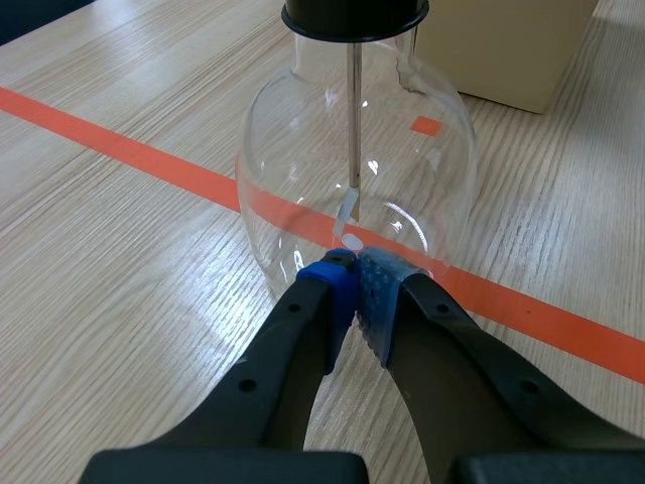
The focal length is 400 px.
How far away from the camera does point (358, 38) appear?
9.9 centimetres

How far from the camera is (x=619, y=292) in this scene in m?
0.18

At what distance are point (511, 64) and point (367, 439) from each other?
239mm

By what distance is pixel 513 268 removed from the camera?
7.54 inches

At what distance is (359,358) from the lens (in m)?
0.17

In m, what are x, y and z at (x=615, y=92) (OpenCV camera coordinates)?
(0.206, -0.112, 0.278)

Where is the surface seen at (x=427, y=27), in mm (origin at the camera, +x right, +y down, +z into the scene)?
(68, -148, 262)

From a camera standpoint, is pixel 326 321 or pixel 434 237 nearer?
pixel 326 321

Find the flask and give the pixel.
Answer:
[303, 151]

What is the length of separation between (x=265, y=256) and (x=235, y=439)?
0.478ft

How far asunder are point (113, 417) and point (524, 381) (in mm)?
153

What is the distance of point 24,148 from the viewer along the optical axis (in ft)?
0.87

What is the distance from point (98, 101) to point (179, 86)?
61mm

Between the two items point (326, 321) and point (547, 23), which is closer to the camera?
point (326, 321)

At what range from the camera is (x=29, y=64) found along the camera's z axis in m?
0.34

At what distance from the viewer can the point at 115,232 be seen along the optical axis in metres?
0.21

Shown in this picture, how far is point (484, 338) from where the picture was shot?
3.63 inches
